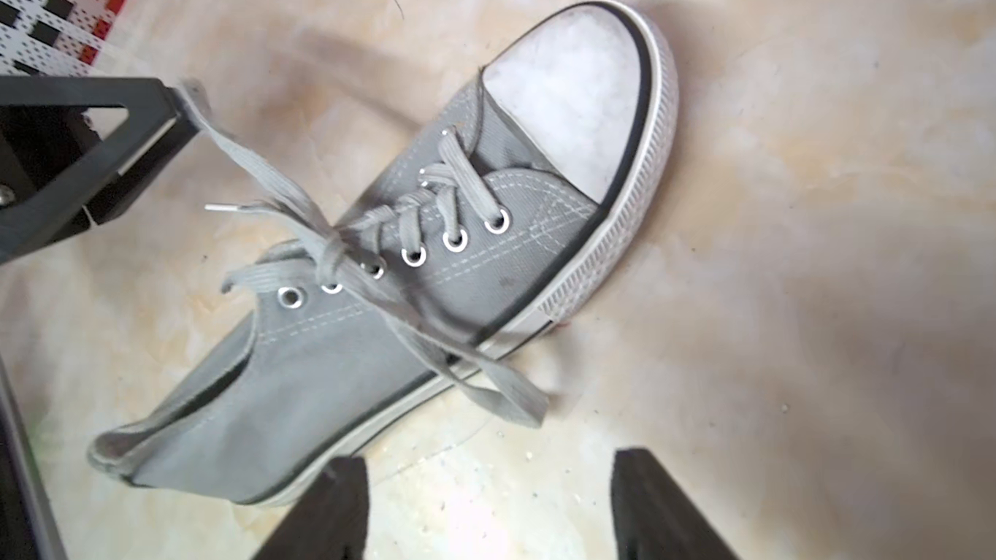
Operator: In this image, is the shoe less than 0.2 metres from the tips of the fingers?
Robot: yes
